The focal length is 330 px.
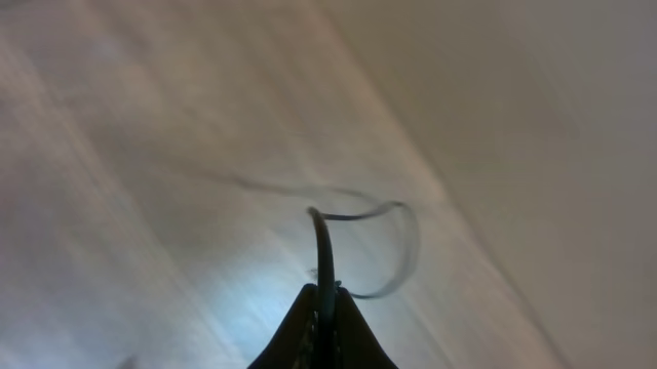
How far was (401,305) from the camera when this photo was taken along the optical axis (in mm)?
470

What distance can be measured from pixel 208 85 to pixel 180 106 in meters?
0.047

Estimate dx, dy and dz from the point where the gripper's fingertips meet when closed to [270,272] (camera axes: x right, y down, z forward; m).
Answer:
(-0.074, 0.076, 0.326)

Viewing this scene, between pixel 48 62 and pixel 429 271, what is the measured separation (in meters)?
0.559

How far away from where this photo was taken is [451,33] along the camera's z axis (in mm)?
379

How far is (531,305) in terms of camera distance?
529mm

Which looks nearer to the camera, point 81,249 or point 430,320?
point 81,249

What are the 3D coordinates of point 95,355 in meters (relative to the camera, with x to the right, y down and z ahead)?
(-0.246, 0.180, 0.348)

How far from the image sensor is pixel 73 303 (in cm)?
35.0

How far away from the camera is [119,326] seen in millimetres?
359

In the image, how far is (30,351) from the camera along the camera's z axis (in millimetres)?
332

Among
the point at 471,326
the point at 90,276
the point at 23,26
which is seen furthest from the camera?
the point at 471,326

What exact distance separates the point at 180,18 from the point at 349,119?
0.880 feet

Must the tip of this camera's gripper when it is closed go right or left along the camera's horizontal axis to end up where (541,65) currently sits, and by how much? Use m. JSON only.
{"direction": "right", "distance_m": 0.209}

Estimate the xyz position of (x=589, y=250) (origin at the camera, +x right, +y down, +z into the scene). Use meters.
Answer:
(0.312, 0.079, 0.395)

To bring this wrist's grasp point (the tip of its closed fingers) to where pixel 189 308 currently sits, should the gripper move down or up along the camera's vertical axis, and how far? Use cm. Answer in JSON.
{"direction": "down", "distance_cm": 10.9}

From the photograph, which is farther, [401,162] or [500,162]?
[401,162]

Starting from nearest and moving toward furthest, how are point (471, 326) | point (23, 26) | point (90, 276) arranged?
point (90, 276) → point (23, 26) → point (471, 326)

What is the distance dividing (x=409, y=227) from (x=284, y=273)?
196 millimetres

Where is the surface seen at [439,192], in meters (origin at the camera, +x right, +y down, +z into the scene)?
(0.174, 0.011, 0.527)

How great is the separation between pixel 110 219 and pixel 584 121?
0.510 metres

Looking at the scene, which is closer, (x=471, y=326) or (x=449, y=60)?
(x=449, y=60)

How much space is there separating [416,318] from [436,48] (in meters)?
0.363

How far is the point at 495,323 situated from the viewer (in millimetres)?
515

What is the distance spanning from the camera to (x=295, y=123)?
18.49 inches

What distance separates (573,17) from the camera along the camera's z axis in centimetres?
28.4

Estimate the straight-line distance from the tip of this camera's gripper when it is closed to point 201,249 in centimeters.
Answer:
34.4
